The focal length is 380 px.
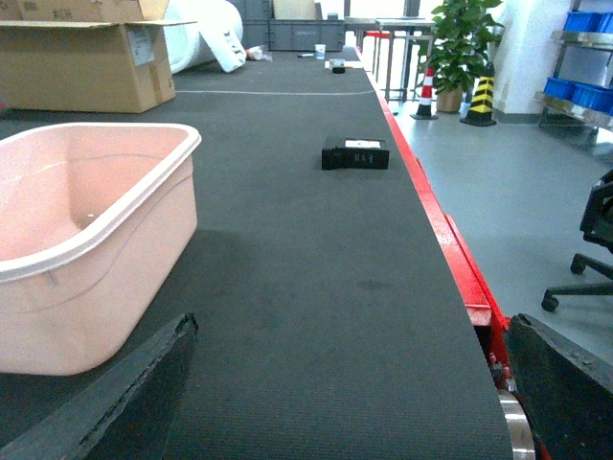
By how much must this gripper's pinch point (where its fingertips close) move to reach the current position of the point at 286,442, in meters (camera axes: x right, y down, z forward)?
(-0.030, 0.136, 0.197)

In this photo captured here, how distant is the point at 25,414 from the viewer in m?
0.316

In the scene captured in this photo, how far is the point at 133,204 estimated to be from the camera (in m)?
0.323

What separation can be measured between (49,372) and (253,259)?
0.800 ft

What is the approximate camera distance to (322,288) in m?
0.447

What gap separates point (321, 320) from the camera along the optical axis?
0.403m

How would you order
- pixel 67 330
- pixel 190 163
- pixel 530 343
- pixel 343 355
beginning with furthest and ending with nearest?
pixel 190 163 → pixel 343 355 → pixel 67 330 → pixel 530 343

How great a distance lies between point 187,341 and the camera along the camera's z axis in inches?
3.90

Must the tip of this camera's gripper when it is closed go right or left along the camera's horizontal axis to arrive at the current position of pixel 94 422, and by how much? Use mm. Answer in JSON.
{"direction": "left", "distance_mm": 47}

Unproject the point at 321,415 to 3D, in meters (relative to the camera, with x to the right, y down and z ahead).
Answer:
(0.006, 0.145, 0.314)

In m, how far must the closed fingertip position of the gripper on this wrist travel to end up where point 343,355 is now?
0.278

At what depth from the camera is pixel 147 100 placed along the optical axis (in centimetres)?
120.2

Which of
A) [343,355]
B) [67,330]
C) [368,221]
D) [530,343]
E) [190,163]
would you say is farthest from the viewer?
[368,221]

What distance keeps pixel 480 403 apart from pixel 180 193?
0.381 metres

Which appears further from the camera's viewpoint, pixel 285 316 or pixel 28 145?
pixel 28 145

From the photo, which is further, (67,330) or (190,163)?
(190,163)

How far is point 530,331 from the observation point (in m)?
0.088

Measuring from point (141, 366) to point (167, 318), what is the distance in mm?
349

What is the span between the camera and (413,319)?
404 millimetres

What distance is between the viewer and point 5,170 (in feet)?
1.471

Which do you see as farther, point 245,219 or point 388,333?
point 245,219

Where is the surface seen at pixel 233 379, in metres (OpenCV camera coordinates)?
(-0.072, 0.126, 0.342)

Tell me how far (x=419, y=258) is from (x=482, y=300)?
0.096 metres

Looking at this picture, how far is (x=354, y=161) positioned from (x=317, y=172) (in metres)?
0.082

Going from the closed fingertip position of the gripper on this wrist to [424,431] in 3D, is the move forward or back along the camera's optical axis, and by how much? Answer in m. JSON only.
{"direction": "forward", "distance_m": 0.201}

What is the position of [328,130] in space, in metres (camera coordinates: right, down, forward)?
(0.038, -0.287, 1.017)

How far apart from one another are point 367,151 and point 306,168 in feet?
0.412
